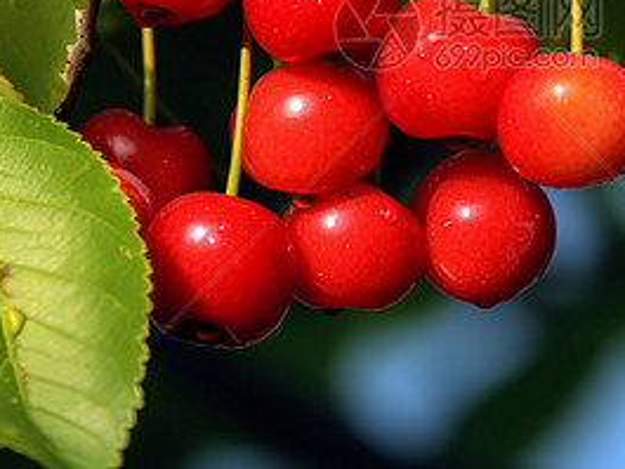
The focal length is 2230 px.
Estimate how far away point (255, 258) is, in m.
0.273
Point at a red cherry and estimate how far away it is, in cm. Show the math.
Pixel: (449, 67)
Opposite edges: (385, 109), (520, 20)
Apparent size = √((520 - 385)² + (109 - 20)²) = 162 px
True size ≈ 2.0 cm
Distance from the camera = focal length · true size / apparent size = 2230 · 2.0 / 162 = 27.5 cm
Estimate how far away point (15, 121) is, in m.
0.274
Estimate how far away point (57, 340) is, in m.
0.258
